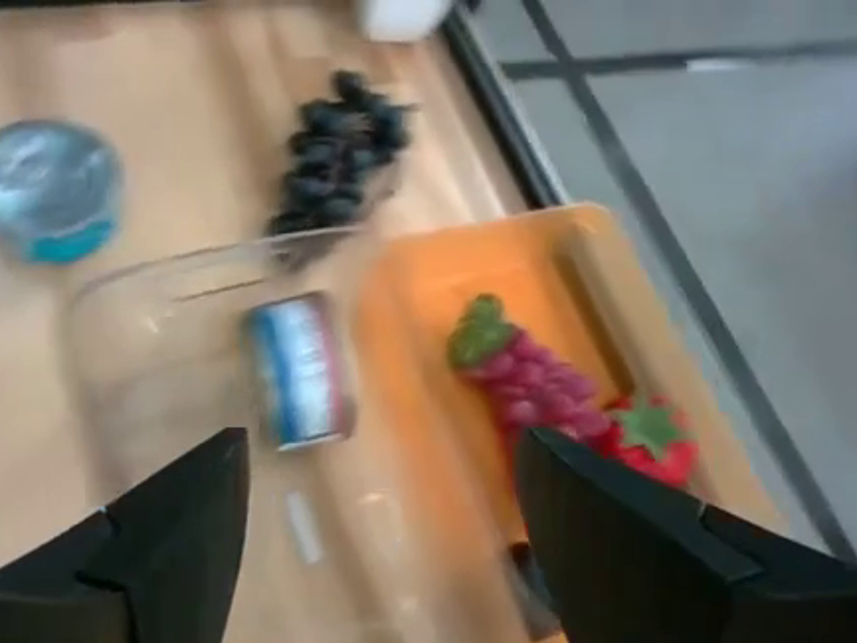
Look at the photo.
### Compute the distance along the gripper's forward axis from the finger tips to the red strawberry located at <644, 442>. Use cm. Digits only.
24.3

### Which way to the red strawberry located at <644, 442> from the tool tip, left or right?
right

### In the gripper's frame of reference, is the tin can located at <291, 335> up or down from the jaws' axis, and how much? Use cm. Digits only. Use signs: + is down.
5.0

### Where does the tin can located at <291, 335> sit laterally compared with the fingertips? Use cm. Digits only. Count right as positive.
-3.3

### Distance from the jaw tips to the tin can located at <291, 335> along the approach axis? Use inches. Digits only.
8.2

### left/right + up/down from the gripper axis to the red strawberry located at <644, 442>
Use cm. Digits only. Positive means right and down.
17.3, 12.9

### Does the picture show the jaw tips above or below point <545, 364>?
below

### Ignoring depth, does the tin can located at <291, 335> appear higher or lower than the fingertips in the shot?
higher

